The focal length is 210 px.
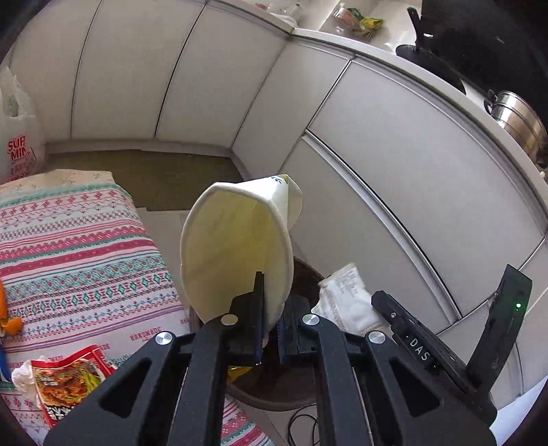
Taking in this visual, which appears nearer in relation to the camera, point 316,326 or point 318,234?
point 316,326

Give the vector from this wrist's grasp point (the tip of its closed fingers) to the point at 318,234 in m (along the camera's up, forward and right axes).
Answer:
(0.011, 0.516, 0.150)

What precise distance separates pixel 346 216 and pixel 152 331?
1.738 feet

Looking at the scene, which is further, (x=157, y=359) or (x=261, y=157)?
(x=261, y=157)

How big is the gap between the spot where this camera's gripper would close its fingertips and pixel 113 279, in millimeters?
226

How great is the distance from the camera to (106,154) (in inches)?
26.46

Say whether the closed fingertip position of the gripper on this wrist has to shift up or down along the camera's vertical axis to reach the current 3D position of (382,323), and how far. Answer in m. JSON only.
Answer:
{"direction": "down", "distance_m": 0.060}

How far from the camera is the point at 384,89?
420 millimetres

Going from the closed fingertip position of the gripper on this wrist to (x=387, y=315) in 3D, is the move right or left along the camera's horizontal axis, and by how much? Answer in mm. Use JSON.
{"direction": "right", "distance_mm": 109}

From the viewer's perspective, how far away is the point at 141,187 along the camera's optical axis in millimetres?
678

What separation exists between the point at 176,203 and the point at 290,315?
28.71 inches

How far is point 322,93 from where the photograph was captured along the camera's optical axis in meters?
0.58

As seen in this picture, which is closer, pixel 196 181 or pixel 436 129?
pixel 436 129

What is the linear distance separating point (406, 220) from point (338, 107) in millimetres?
384

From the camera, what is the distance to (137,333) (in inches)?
7.37

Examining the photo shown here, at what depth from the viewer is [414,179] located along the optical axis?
40.5 centimetres

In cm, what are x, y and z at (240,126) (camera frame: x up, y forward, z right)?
(49.0, 94.8, -14.4)

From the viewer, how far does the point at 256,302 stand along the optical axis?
8.7 centimetres

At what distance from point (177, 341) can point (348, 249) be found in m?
0.56

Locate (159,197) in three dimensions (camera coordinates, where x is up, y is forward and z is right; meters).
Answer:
(0.105, 0.688, -0.401)

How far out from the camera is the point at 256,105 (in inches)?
33.33

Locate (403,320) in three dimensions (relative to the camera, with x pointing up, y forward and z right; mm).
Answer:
(-66, 116, 94)

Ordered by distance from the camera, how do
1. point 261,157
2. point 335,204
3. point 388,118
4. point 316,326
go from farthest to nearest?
point 261,157, point 335,204, point 388,118, point 316,326

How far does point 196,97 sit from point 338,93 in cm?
56.1

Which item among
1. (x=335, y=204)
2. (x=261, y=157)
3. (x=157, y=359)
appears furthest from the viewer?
(x=261, y=157)

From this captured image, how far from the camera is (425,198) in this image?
38.7cm

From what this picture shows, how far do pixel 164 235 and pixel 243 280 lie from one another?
57.0cm
